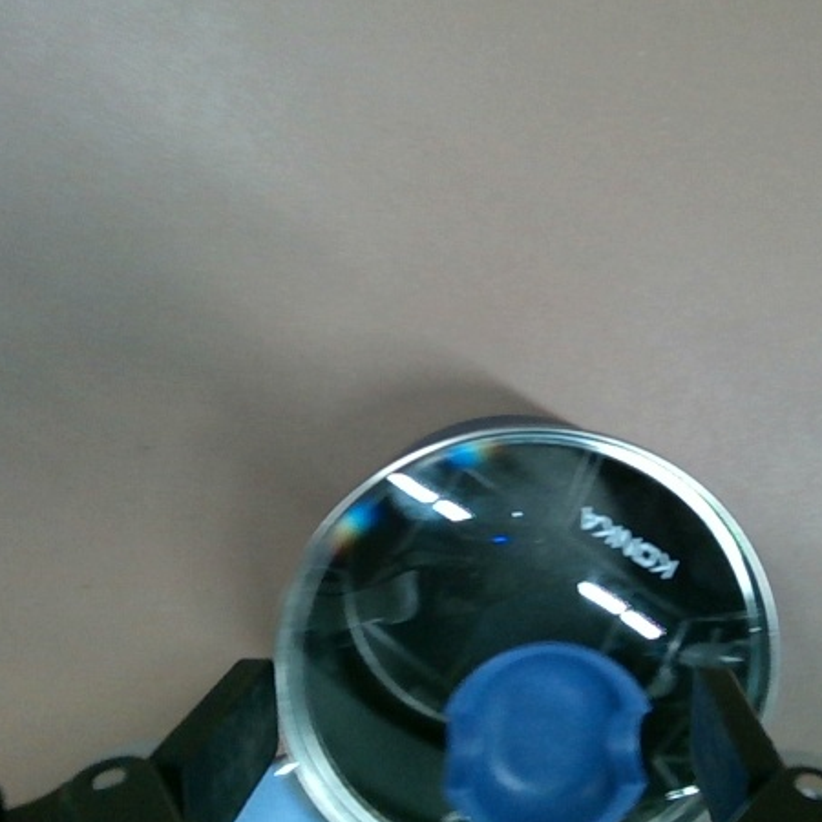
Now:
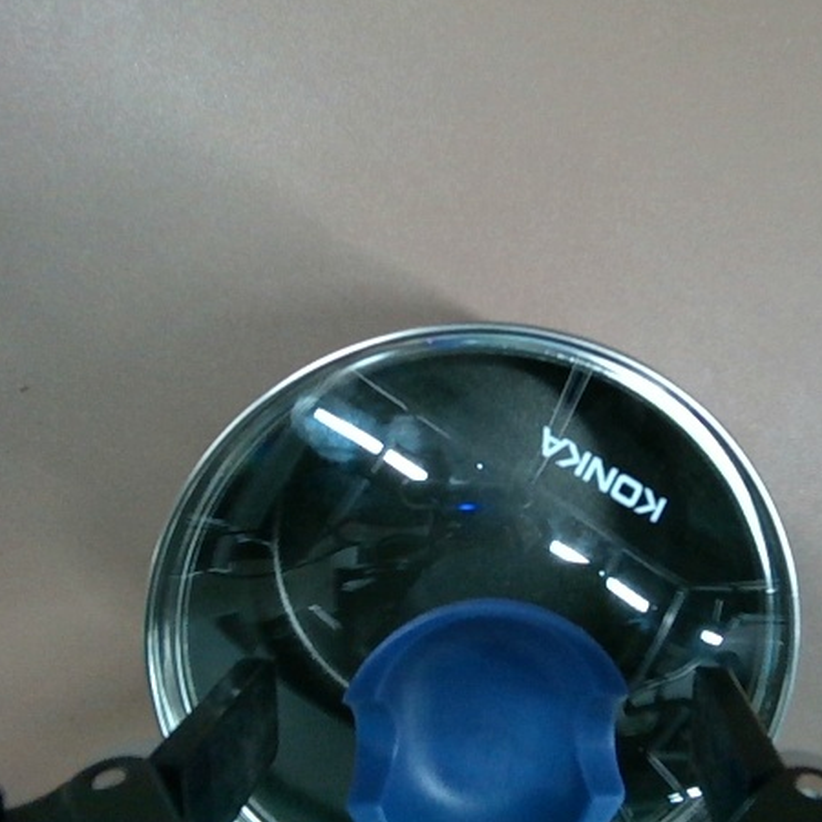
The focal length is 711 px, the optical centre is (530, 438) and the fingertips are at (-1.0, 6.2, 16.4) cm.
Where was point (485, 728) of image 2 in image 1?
[541, 736]
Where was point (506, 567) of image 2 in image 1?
[553, 609]
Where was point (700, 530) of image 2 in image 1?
[703, 581]
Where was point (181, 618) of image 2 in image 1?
[306, 646]
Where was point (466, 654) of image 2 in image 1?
[529, 682]
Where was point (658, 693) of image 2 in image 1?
[664, 704]
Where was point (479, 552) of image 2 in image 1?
[532, 597]
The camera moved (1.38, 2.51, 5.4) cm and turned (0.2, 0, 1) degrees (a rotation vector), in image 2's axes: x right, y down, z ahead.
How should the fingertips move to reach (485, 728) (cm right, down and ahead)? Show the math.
In image 1: (541, 736)
Lens distortion: small
Corrected for the turn = (541, 736) rotated by (-0.2, 0, -1) degrees = (546, 739)
Shift in x = 546 − 485 = 61 px
Pixels from centre = 546 − 530 = 16 px
Depth = (focal length × move right − pixels from centre × move ahead) ÷ shift = (711 × 1.38 − 16 × 5.4) ÷ 61 = (981.18 − 86.4) ÷ 61 = 894.78 ÷ 61 = 14.7 cm
Right of the camera = (x − centre x) × depth ÷ focal length = (485 − 530) × 14.7 ÷ 711 = -0.9 cm
Down from the camera = (y − centre y) × depth ÷ focal length = (728 − 438) × 14.7 ÷ 711 = 6.0 cm
From the fingertips = (right, down, depth) − fingertips = (-0.9, 6.0, 14.7) − (-1.0, 6.2, 16.4) = (0.1, -0.2, -1.7) cm
Would closing now pinch that exact spot? yes
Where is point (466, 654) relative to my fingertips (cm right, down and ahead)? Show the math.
In image 1: (529, 682)
Lens distortion: small
Corrected for the turn = (529, 682) rotated by (-0.2, 0, -1) degrees = (533, 685)
Shift in x = 533 − 466 = 67 px
Pixels from centre = 533 − 530 = 3 px
Depth = (focal length × move right − pixels from centre × move ahead) ÷ shift = (711 × 1.38 − 3 × 5.4) ÷ 67 = (981.18 − 16.2) ÷ 67 = 964.98 ÷ 67 = 14.4 cm
Right of the camera = (x − centre x) × depth ÷ focal length = (466 − 530) × 14.4 ÷ 711 = -1.3 cm
Down from the camera = (y − centre y) × depth ÷ focal length = (654 − 438) × 14.4 ÷ 711 = 4.4 cm
From the fingertips = (right, down, depth) − fingertips = (-1.3, 4.4, 14.4) − (-1.0, 6.2, 16.4) = (-0.3, -1.8, -2.0) cm
Would closing now pinch that exact spot? no
